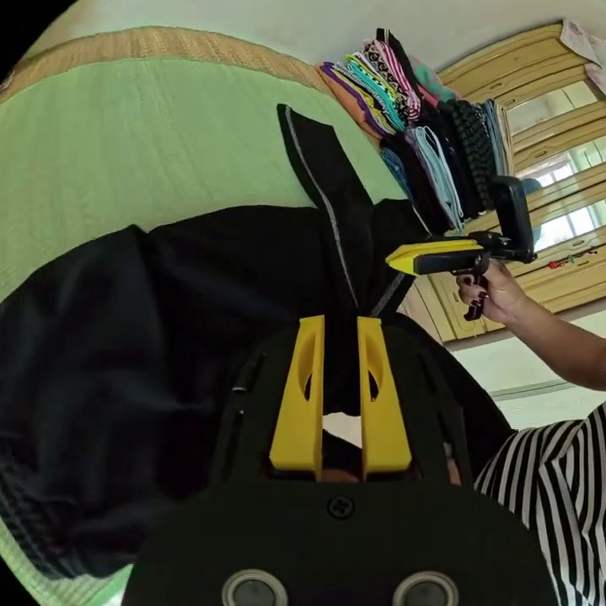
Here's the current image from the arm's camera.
Checking: how far is point 498,394 from point 278,528? (Unit: cm) No need to be exact. Use a full sentence. The Euclidean distance from point 498,394 to point 278,528 measures 241 centimetres.
So how far away from us is point 482,207 in this picture? (Unit: cm) No need to be exact. Use a full sentence. Along the camera's viewing axis, point 482,207 is 65 centimetres out.
Which has the larger depth value, point 375,152 or point 498,394? Use a full sentence. Depth comparison of point 375,152 and point 498,394: the farther is point 498,394.
dist point 506,162 to point 478,149? (Unit: cm) No need to be exact. Use a full sentence. A straight line from point 506,162 to point 478,149 would be 11 centimetres long.
How far back is point 460,337 relative to point 478,149, as seen by the camera? (Unit: cm) No need to be exact. Use a full sentence. The distance from the camera to point 460,337 minus the distance to point 478,149 comes out to 116 centimetres.
